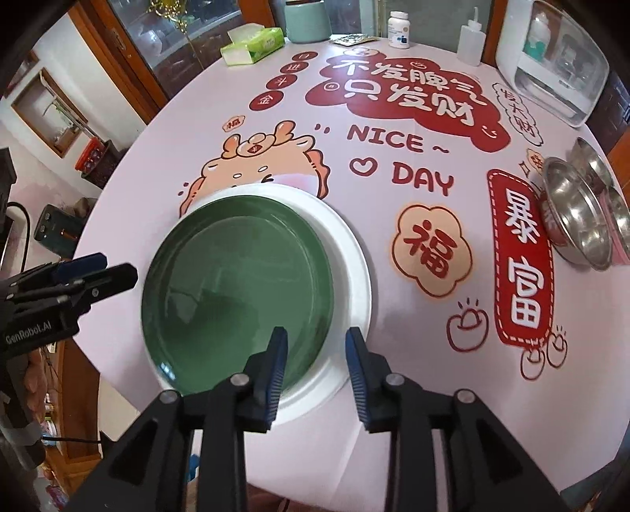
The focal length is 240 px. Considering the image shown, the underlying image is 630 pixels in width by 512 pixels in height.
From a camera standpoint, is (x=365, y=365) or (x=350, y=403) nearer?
(x=365, y=365)

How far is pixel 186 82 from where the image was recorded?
73.9 centimetres

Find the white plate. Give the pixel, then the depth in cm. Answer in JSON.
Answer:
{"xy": [354, 252], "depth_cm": 19.0}

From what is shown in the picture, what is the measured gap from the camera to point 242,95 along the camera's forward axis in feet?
1.09

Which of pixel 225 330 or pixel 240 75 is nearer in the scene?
pixel 225 330

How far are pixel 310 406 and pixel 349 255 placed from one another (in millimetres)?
122

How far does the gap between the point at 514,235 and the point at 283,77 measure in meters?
0.45

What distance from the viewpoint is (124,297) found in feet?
0.77

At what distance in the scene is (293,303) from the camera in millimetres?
172

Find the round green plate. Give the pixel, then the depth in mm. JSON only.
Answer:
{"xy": [236, 284], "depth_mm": 186}

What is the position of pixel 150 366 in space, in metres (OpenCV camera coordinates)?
(-0.181, 0.104, 0.202)

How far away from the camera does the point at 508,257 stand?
187 millimetres

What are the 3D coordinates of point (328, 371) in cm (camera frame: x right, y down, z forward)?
(0.9, 7.5, 16.9)

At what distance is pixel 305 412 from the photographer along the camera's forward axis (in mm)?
159

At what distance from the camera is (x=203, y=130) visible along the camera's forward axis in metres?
0.31

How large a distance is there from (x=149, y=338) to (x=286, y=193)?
0.19 meters

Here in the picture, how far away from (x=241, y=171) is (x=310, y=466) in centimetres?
31.9

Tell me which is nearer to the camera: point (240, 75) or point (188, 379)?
point (188, 379)

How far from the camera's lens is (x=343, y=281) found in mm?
185
